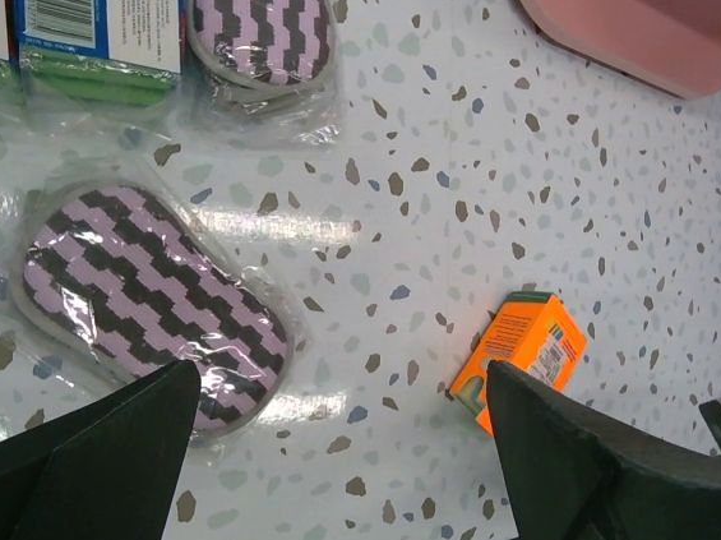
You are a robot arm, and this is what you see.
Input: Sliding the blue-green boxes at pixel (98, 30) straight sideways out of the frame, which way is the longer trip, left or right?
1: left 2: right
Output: 2
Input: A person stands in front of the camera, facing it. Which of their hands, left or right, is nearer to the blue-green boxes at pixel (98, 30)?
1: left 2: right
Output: 2
